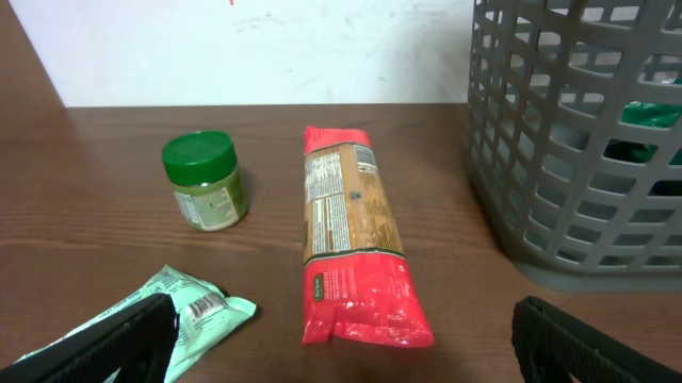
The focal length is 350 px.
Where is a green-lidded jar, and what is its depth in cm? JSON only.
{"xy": [197, 155], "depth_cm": 31.6}
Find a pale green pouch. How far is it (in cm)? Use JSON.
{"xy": [211, 313], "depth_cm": 24.0}
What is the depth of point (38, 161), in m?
0.482
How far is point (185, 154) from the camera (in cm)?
31.8
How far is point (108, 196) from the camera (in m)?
0.409
